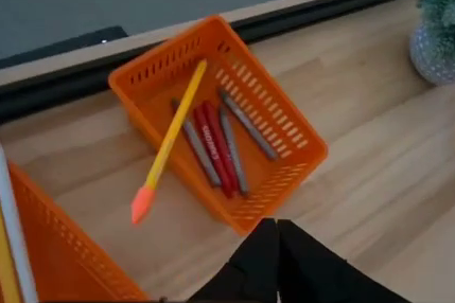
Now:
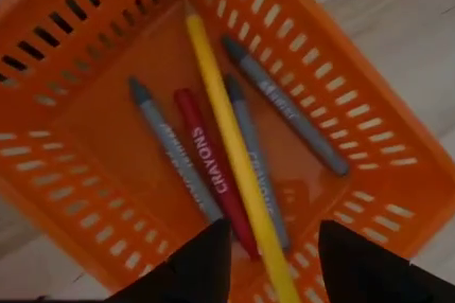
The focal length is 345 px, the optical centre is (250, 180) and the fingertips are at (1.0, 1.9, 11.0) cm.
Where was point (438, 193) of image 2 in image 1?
[316, 154]
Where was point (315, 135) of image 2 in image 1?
[261, 138]
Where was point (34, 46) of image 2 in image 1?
[148, 71]
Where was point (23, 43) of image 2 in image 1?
[146, 69]
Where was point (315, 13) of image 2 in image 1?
[267, 77]
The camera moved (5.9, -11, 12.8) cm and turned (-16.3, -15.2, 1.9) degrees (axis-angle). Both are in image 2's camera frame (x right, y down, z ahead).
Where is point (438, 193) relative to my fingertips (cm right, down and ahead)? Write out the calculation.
Match in image 1: (316, 154)
Lens distortion: small
Corrected for the turn = (316, 154) rotated by (16.3, 15.2, -1.9) degrees = (425, 37)
Disparity in y = 37 - 193 = -156 px
Pixels from centre = 37 - 180 = -143 px
Depth = (focal length · move down - pixels from centre · move ahead) / disparity = (345 · (-11) - (-143) · 12.8) / (-156) = (-3795 - (-1830.4)) / (-156) = -1964.6 / (-156) = 12.6 cm
Right of the camera = (x - centre x) · depth / focal length = (438 - 250) · 12.6 / 345 = 6.9 cm
Down from the camera = (y - centre y) · depth / focal length = (193 - 180) · 12.6 / 345 = 0.5 cm
Offset = (right, down, depth) - fingertips = (6.9, 0.5, 12.6) - (1.0, 1.9, 11.0) = (5.9, -1.4, 1.6) cm
Is that point where the fingertips would close? no
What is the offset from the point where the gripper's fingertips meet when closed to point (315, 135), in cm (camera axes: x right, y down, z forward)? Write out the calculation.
Match in image 1: (261, 138)
Lens distortion: small
Corrected for the turn = (261, 138) rotated by (16.3, 15.2, -1.9) degrees = (358, 24)
Disparity in y = 24 - 135 = -111 px
Pixels from centre = 24 - 180 = -156 px
Depth = (focal length · move down - pixels from centre · move ahead) / disparity = (345 · (-11) - (-156) · 12.8) / (-111) = (-3795 - (-1996.8)) / (-111) = -1798.2 / (-111) = 16.2 cm
Right of the camera = (x - centre x) · depth / focal length = (315 - 250) · 16.2 / 345 = 3.1 cm
Down from the camera = (y - centre y) · depth / focal length = (135 - 180) · 16.2 / 345 = -2.1 cm
Offset = (right, down, depth) - fingertips = (3.1, -2.1, 16.2) - (1.0, 1.9, 11.0) = (2.1, -4.0, 5.2) cm
Is that point where the fingertips would close? no
